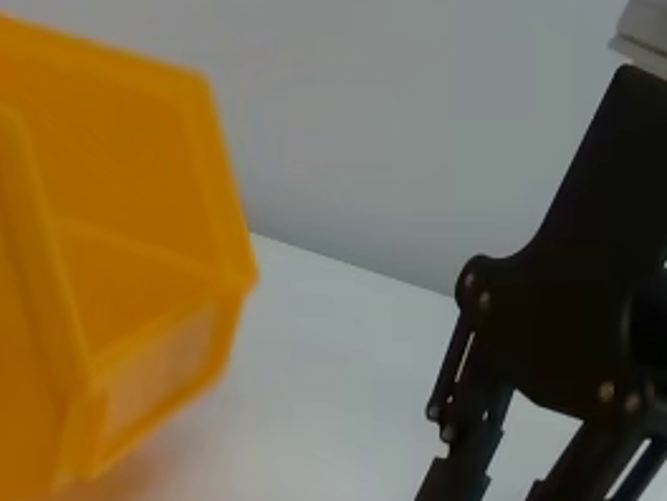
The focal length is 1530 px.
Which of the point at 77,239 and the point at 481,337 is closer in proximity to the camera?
the point at 481,337

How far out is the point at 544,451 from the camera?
23.44 inches

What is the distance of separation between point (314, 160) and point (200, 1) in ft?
0.344

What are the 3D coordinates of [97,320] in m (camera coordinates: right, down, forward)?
(-0.077, 0.023, 0.502)

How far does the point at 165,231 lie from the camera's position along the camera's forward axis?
0.499 meters

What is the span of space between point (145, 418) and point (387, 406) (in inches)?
6.98

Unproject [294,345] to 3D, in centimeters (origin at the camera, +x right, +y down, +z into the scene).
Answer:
(-1.6, 4.0, 64.4)

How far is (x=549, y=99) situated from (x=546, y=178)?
0.041m

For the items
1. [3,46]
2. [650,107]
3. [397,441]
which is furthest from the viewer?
[397,441]

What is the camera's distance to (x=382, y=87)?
0.802m

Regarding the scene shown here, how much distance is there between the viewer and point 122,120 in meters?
0.495

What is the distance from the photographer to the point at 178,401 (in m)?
0.464

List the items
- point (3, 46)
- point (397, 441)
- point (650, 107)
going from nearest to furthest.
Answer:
point (650, 107), point (3, 46), point (397, 441)

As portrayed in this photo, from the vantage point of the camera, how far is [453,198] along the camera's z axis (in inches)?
31.79

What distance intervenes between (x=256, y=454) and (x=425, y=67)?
0.328 m

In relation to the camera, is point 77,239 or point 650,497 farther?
point 650,497

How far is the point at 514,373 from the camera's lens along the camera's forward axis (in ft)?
1.436

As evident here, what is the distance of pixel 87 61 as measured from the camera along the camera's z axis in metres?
0.495

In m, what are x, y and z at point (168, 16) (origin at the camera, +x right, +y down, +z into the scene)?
(-0.089, -0.126, 0.819)

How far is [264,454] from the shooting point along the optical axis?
0.522 meters

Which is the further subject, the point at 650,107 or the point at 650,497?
the point at 650,497

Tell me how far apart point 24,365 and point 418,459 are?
206 millimetres

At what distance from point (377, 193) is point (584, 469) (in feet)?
1.335
